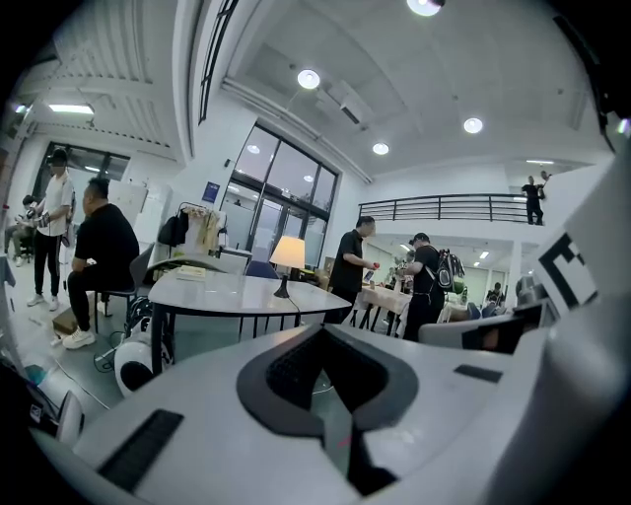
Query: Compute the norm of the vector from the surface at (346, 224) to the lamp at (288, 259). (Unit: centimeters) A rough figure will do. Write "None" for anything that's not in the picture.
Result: 499
